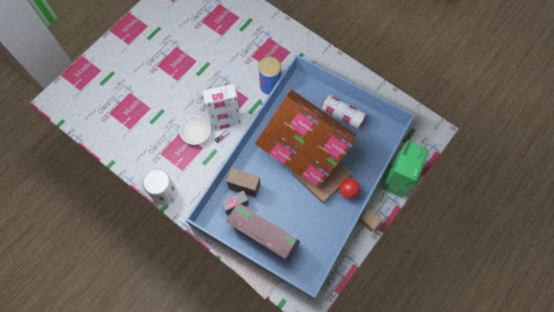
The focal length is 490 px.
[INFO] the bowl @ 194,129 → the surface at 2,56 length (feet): 5.4
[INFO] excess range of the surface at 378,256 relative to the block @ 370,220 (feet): 2.7
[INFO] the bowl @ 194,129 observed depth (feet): 4.9
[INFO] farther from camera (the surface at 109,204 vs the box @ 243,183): surface at 109,204
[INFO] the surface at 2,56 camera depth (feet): 8.3
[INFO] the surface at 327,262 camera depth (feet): 4.4
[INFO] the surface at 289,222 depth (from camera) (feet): 4.5
